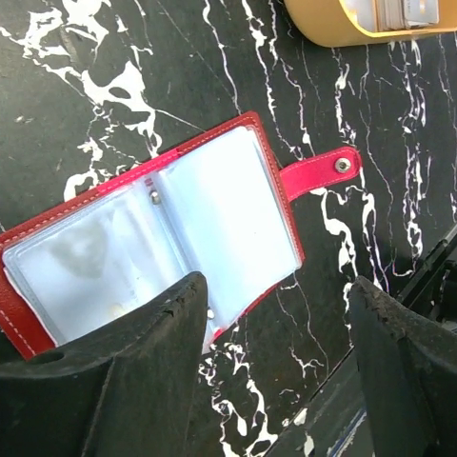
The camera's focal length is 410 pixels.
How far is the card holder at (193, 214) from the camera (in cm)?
21.4
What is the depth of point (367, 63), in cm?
31.3
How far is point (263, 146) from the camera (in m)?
0.232
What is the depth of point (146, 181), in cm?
19.0
